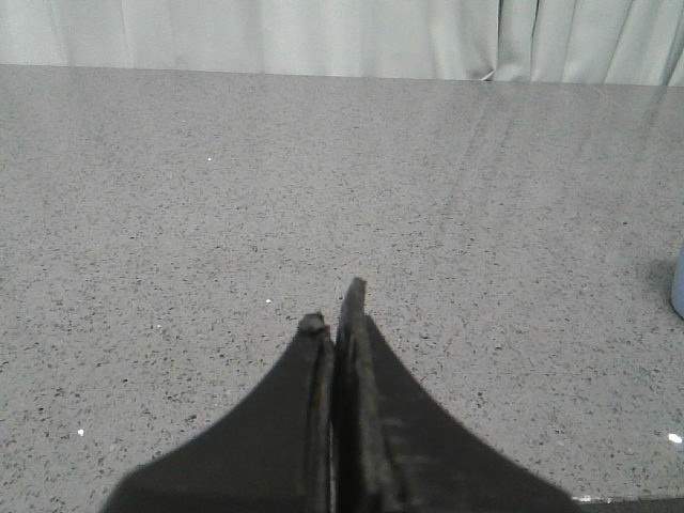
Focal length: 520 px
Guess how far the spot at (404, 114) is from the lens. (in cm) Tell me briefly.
Seen from the camera, the spot at (404, 114) lies at a depth of 66.2 cm.
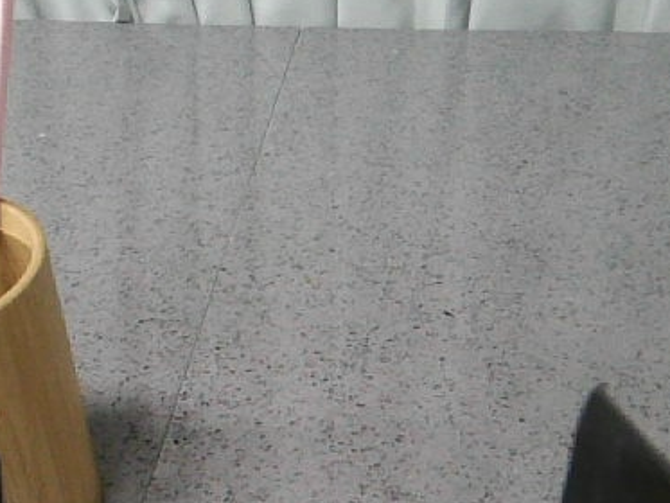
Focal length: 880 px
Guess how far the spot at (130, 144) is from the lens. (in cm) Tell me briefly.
Seen from the camera, the spot at (130, 144) lies at a depth of 59.2 cm.
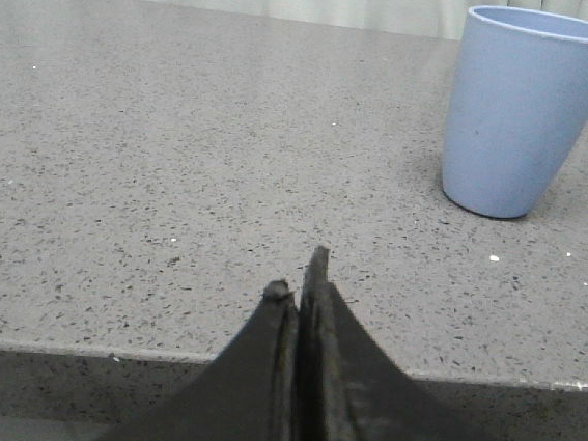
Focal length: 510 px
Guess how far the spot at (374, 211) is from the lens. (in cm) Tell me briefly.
Seen from the camera, the spot at (374, 211) lies at a depth of 28.7 cm.
